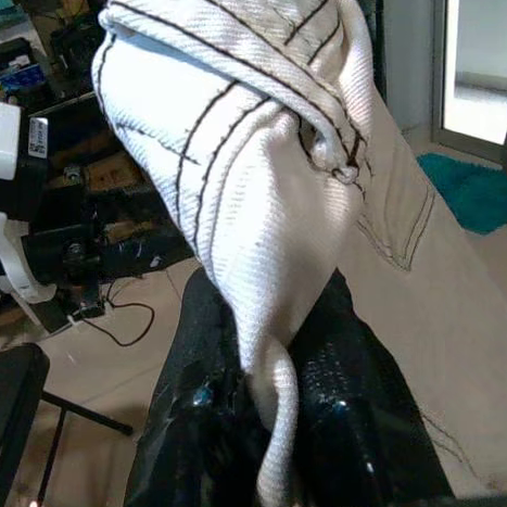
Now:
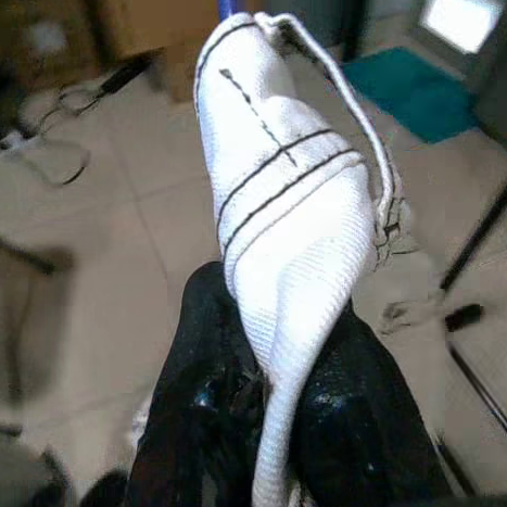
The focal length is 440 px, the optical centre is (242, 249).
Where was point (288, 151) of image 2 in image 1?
moved
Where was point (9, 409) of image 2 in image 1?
out of view
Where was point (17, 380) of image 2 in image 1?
out of view
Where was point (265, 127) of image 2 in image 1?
moved
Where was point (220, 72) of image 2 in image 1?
moved
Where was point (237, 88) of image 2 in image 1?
moved
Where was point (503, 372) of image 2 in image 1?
out of view
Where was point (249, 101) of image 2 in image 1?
moved
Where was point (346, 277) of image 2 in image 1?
moved
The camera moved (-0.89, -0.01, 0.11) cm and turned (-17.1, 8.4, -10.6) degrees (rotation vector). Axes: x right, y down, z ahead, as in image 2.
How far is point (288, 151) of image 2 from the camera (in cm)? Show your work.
Same point in image 1: it moved, so can't triangulate
Depth ≈ 7.7 cm
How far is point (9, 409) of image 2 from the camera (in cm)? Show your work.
Same point in image 1: out of view, so can't triangulate
Depth ≈ 83.3 cm
